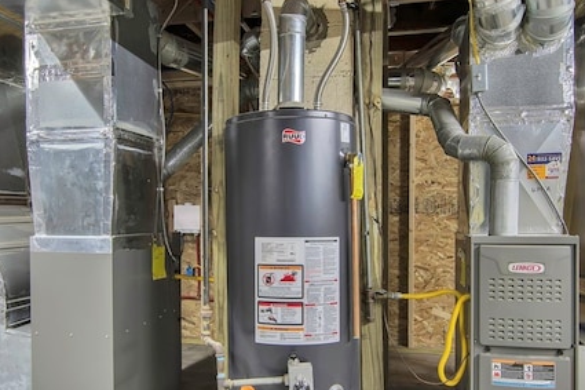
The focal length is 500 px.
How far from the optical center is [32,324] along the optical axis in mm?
2358

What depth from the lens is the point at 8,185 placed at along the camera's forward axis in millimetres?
3015

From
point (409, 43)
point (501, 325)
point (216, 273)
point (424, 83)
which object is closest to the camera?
point (501, 325)

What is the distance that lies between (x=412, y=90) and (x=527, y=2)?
1175mm

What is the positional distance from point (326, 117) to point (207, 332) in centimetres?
99

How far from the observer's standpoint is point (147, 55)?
2.70 meters

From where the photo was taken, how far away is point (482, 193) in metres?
2.35

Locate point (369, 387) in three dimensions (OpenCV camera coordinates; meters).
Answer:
(0.40, 0.99, 2.50)

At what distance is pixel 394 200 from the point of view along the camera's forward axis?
14.7ft

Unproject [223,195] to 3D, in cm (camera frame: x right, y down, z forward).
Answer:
(-36, 0, 256)

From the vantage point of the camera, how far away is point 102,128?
2.35 metres

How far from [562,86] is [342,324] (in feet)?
4.83

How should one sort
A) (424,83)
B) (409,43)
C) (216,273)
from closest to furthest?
(216,273) → (424,83) → (409,43)

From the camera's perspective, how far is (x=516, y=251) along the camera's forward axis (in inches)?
83.7

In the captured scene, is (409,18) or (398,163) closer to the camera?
(409,18)

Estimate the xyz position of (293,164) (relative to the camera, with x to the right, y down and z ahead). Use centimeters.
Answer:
(0, -12, 197)

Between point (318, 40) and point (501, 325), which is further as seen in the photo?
point (318, 40)

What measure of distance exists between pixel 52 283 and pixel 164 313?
2.15 feet

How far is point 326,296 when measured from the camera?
1.96m

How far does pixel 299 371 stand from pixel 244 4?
2.33m

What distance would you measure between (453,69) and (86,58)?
2.74 m

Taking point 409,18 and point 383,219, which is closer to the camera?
point 383,219

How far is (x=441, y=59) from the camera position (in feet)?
10.8
